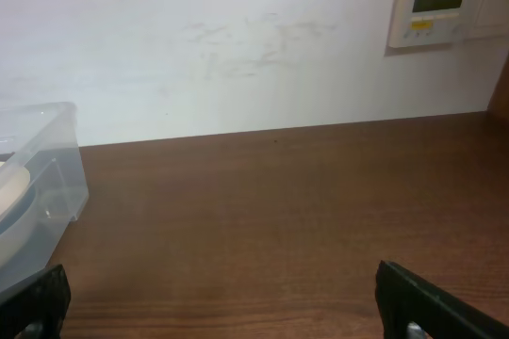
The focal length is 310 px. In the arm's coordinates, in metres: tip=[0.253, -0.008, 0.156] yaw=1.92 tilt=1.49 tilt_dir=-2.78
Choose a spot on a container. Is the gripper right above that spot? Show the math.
Container: at (32, 226)
Where the gripper would land: below the image
Offset right in the image ≈ -0.199 m
Offset up in the image ≈ 0.177 m
Image right, in the arm's axes = (cos(yaw), sin(yaw)) = (cos(1.92), sin(1.92)) = (-0.342, 0.940)
Image up, in the arm's axes = (-sin(yaw), cos(yaw)) = (-0.940, -0.342)
Move = offset right × image right + offset up × image up = -0.199 × (-0.342, 0.940) + 0.177 × (-0.940, -0.342) = (-0.098, -0.248) m
Target = tip + move = (0.253, -0.008) + (-0.098, -0.248) = (0.155, -0.256) m
Length of the move = √((-0.098)² + (-0.248)²) = 0.267 m
Lined up (within 0.02 m)? 0.267 ≥ 0.02, so no
